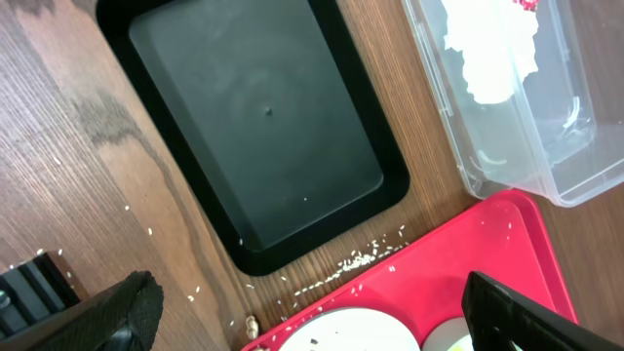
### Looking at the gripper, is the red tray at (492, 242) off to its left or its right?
right

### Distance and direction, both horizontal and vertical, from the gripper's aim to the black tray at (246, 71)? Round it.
left by 0.06 m and up by 0.03 m

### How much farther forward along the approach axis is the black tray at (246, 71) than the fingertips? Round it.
0.25 m

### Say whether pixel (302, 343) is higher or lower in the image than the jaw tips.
lower

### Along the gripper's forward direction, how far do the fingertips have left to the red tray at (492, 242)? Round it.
0.24 m

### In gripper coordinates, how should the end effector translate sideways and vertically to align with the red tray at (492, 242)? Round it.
right by 0.22 m and down by 0.17 m

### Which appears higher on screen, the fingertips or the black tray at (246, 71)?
the black tray at (246, 71)

